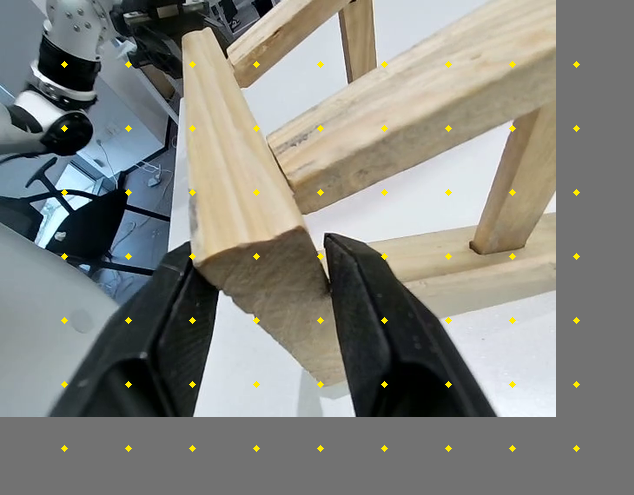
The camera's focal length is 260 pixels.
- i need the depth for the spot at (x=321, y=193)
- 7.9cm.
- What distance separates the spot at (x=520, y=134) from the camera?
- 10.4cm.
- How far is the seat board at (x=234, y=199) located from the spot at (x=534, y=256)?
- 16.9cm.
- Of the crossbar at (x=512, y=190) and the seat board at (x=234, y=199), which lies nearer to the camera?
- The seat board.
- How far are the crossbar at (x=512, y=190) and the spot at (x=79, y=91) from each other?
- 47.6cm.
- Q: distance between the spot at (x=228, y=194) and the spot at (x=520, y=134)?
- 11.8cm.
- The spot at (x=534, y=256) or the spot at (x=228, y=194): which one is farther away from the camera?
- The spot at (x=534, y=256).
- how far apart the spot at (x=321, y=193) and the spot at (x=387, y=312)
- 3.7cm.
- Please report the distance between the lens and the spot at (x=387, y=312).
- 6.1cm.
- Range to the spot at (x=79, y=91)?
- 36.0cm.
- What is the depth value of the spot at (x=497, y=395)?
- 14.5cm.
